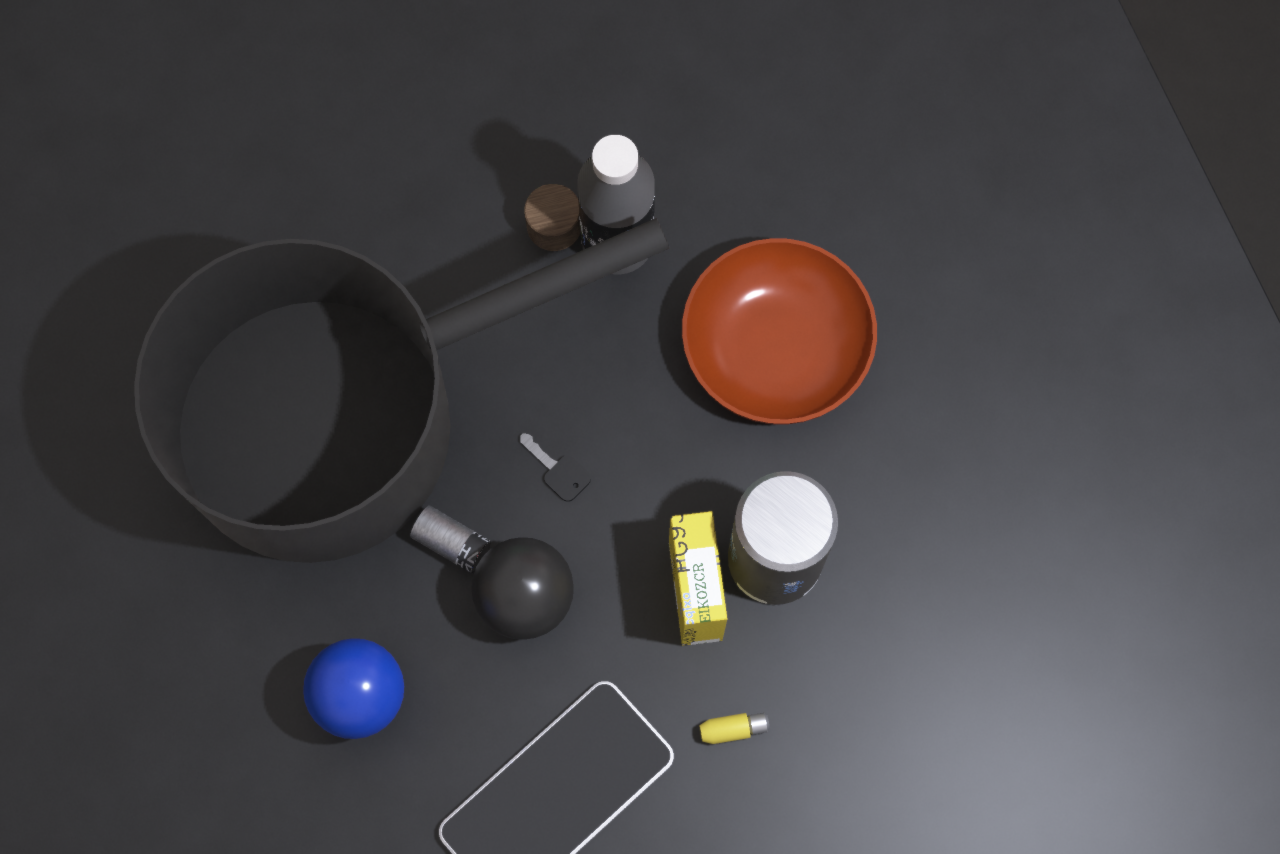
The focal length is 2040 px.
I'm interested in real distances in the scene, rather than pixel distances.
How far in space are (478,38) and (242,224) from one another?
22.6cm

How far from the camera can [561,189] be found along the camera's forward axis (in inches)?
57.59

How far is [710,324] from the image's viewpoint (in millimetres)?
1457

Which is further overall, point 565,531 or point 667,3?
point 667,3

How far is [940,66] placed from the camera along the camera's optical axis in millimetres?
1524

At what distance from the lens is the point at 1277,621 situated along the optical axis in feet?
4.627

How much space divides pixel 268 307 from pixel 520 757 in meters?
0.370

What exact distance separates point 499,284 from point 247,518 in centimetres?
24.6

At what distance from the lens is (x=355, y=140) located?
150.7 centimetres

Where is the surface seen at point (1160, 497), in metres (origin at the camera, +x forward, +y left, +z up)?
(1.434, -0.366, -0.050)

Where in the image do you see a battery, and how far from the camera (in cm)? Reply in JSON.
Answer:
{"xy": [449, 538], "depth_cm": 139.9}

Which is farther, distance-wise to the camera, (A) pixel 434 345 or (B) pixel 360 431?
(B) pixel 360 431

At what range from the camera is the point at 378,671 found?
1.341 meters

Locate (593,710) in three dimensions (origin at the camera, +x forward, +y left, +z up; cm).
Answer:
(138.5, 3.2, -19.3)

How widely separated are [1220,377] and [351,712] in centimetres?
65.6

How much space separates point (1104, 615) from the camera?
55.56 inches

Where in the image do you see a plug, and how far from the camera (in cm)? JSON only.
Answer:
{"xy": [733, 727], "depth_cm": 137.3}

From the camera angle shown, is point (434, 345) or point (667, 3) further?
point (667, 3)

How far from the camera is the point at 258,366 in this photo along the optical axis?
4.776 ft
